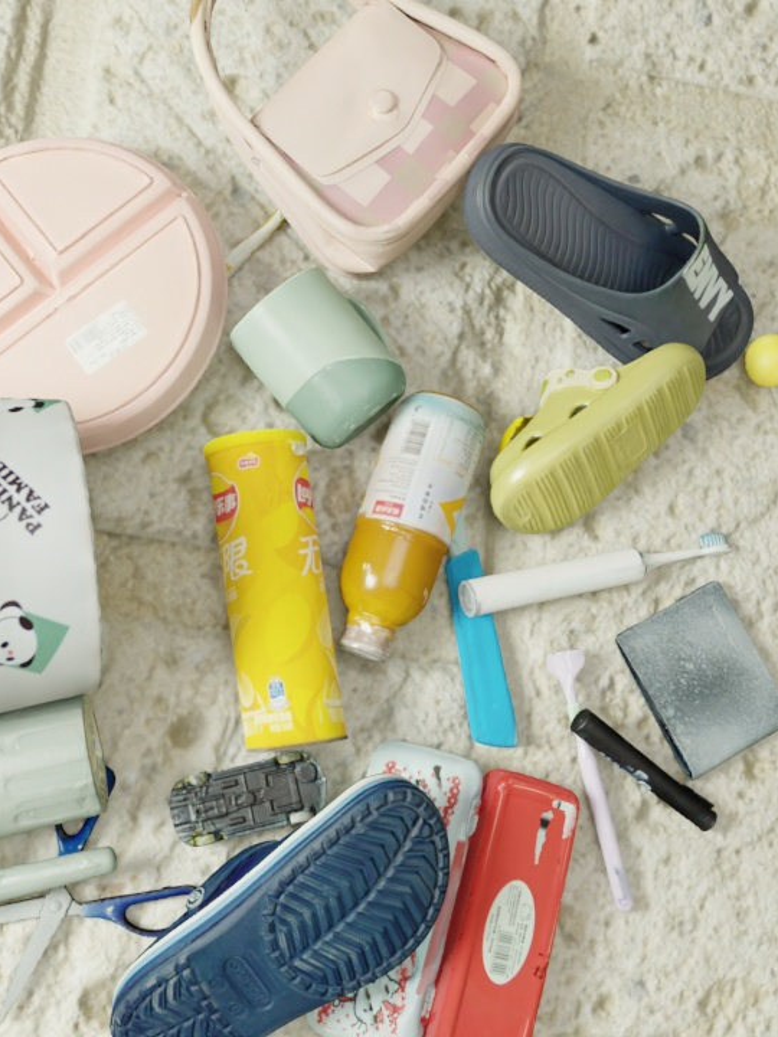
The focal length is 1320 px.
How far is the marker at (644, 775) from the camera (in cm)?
94.0
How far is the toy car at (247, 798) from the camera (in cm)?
88.7
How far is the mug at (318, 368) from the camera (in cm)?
93.3
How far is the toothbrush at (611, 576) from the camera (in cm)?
96.2
